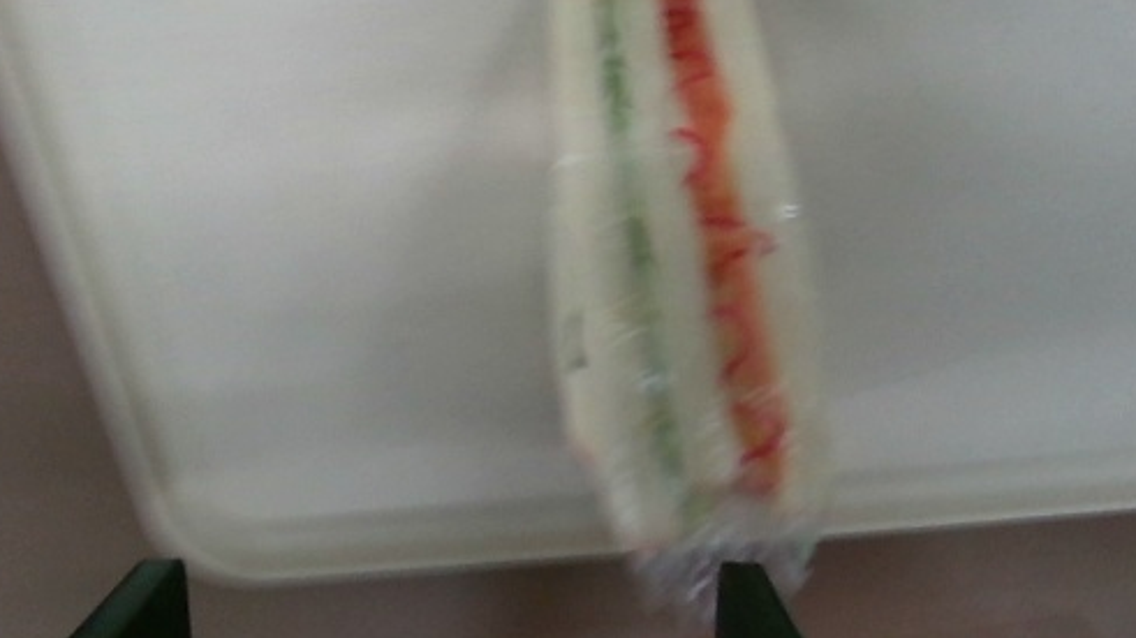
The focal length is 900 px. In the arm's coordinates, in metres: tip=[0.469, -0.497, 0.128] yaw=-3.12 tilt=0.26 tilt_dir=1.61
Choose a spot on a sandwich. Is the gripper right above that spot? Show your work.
Sandwich: pixel (685, 236)
Spot straight below the gripper: (481, 282)
Gap right in the image ~ 0.046 m
Gap up in the image ~ 0.046 m
Image right, in the arm's axes = (cos(yaw), sin(yaw)) = (cos(-3.12), sin(-3.12)) = (-1.000, -0.022)
Image up, in the arm's axes = (-sin(yaw), cos(yaw)) = (0.022, -1.000)
Move = gap right * image right + gap up * image up = 0.046 * (-1.000, -0.022) + 0.046 * (0.022, -1.000) = (-0.045, -0.047) m
Goal = tip + move = (0.469, -0.497) + (-0.045, -0.047) = (0.424, -0.544) m
Length of the move = sqrt((-0.045)**2 + (-0.047)**2) = 0.065 m
Lined up (within 0.02 m)? 0.065 >= 0.02, so no
